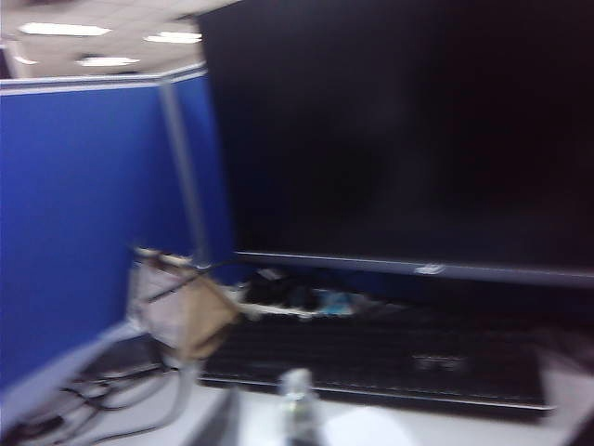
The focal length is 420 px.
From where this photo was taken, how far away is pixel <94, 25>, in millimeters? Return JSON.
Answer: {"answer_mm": 3685}
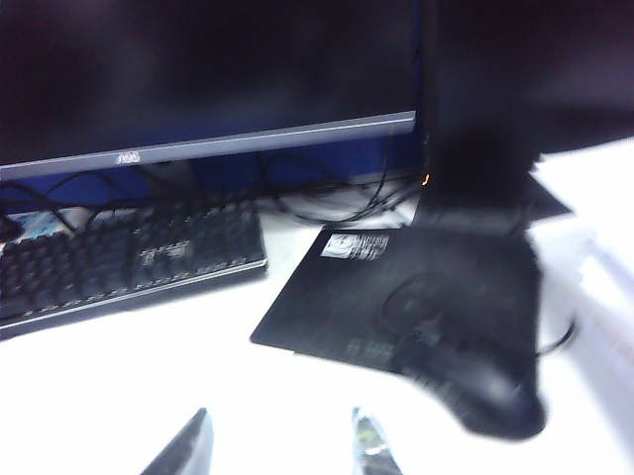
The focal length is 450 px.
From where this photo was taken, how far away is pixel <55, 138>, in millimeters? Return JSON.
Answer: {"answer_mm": 476}
